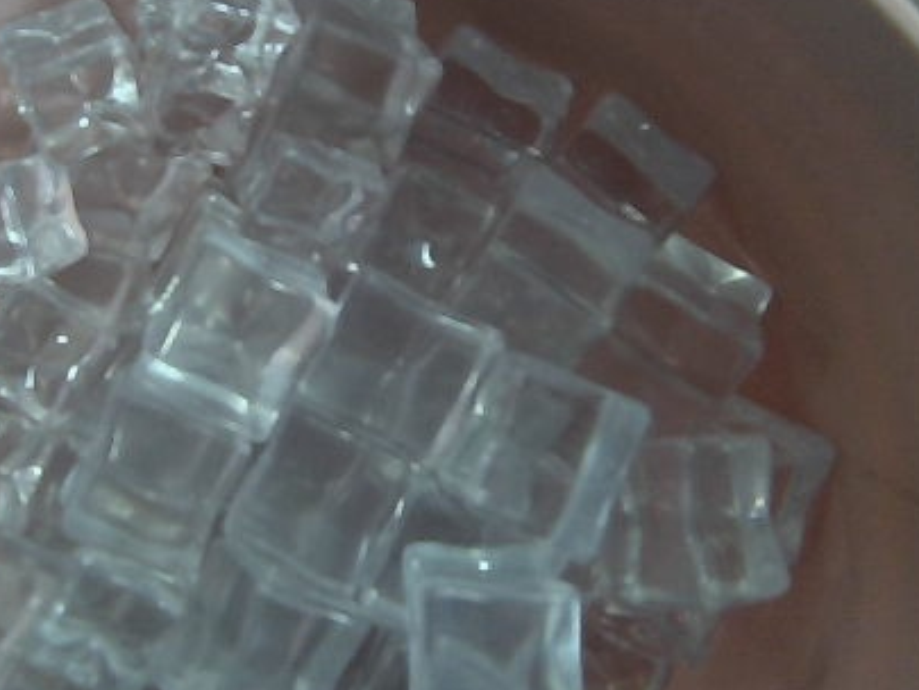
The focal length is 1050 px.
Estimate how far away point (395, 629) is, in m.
0.157
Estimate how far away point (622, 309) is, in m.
0.166
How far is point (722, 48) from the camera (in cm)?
14.9
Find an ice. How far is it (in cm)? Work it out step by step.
Pixel: (493, 625)
Edges: (408, 657), (580, 649)
Apparent span = √((580 - 408)² + (657 - 649)²) = 172 px
Real span ≈ 2.4 cm
Distance from the camera = focal length · real span / apparent span = 1050 · 2.4 / 172 = 14.7 cm
